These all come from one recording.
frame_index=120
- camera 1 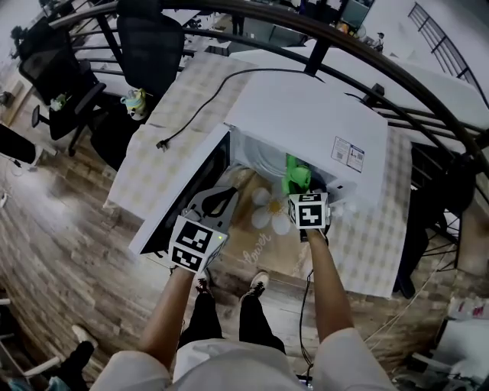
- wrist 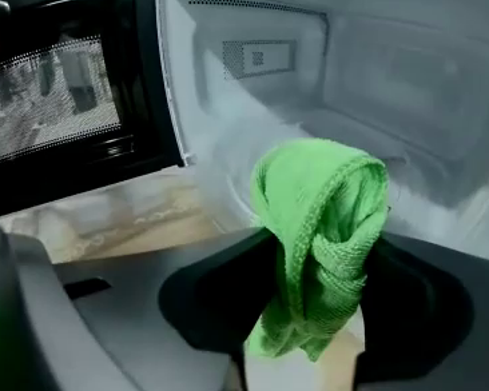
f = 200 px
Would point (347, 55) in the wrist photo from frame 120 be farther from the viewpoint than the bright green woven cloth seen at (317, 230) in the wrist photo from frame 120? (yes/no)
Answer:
Yes
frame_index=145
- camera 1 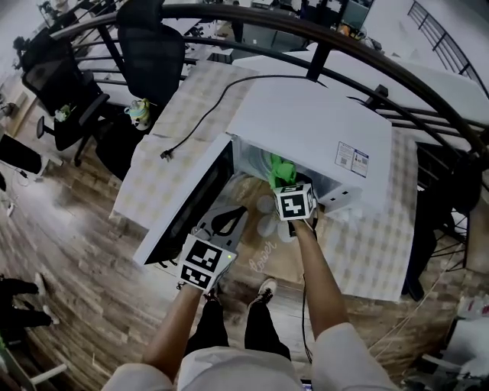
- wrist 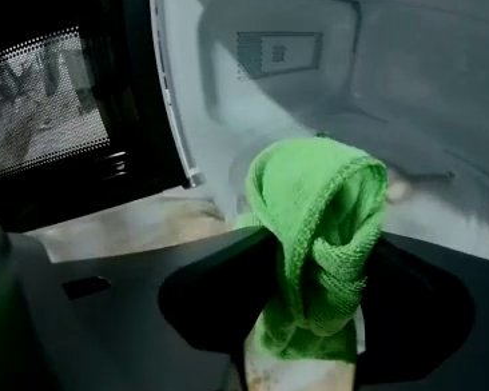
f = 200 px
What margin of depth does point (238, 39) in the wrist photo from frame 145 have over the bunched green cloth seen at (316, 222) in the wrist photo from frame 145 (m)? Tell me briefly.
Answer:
Approximately 0.094 m.
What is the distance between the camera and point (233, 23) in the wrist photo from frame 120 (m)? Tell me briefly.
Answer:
It's 0.191 m away.
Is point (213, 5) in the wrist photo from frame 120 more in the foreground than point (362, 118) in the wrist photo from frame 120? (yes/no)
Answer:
Yes
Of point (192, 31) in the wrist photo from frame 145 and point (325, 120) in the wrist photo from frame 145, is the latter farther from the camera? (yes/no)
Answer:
Yes
